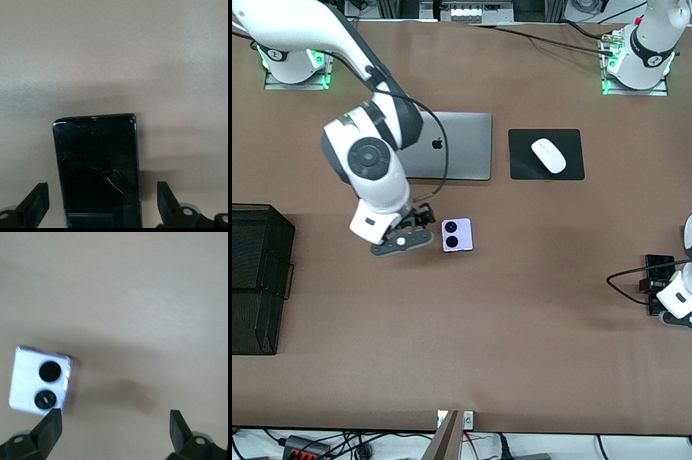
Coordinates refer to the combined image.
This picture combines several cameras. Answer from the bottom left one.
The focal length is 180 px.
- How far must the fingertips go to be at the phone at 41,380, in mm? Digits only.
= 130
